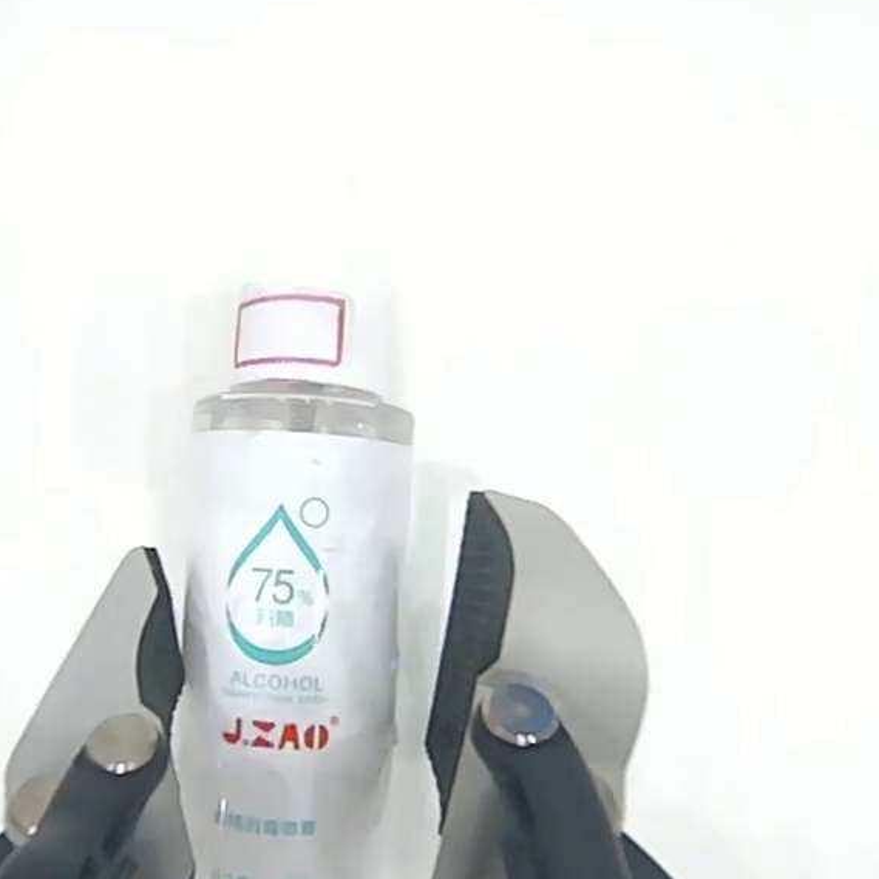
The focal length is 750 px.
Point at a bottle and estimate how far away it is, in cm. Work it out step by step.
Location: (300, 484)
Edges: (183, 616), (396, 628)
Size in pixels = sqrt((396 - 183)**2 + (628 - 616)**2) = 213 px
Physical size ~ 3.3 cm
Depth = focal length * physical size / size in pixels = 750 * 3.3 / 213 = 11.6 cm
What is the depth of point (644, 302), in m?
0.174
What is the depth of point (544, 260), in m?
0.175
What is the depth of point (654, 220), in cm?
17.4
